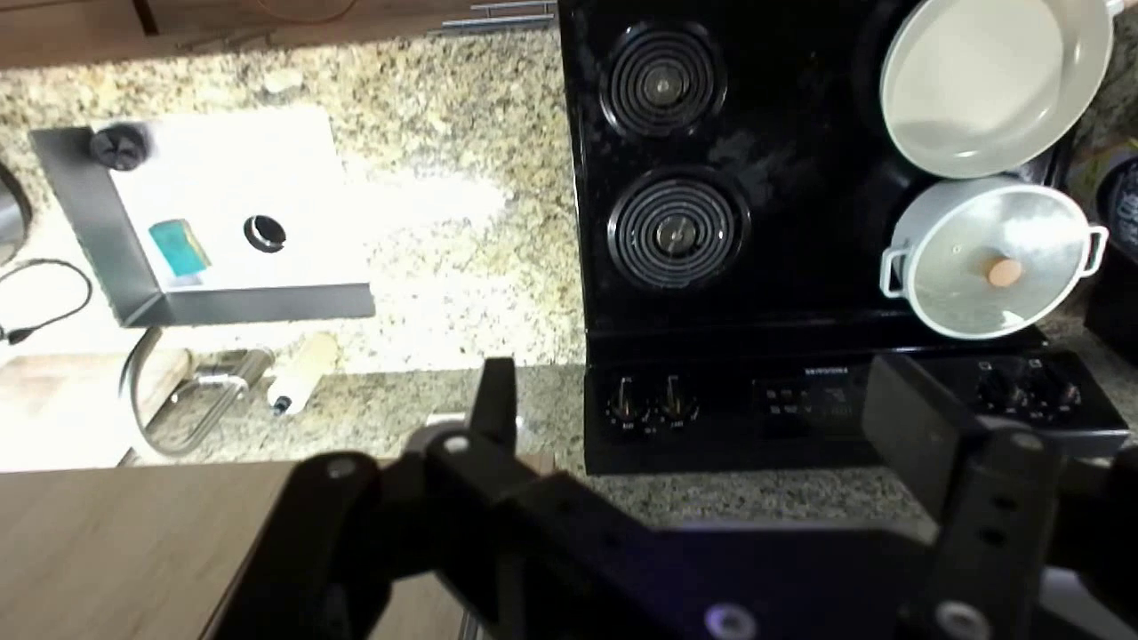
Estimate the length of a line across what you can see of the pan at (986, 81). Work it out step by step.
Real size ≈ 29.2 cm
Opposite edges: (880, 89), (1097, 89)
Apparent size = 1097 − 880 = 217 px
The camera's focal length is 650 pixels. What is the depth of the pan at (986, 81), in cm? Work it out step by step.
Distance = focal length × real size ÷ apparent size = 650 × 29.2 ÷ 217 = 87.5 cm
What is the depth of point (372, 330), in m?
1.246
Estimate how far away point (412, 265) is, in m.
1.173
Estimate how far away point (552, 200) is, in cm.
109.7
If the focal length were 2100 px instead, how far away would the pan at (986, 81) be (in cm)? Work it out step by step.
Distance = focal length × real size ÷ apparent size = 2100 × 29.2 ÷ 217 = 282.6 cm
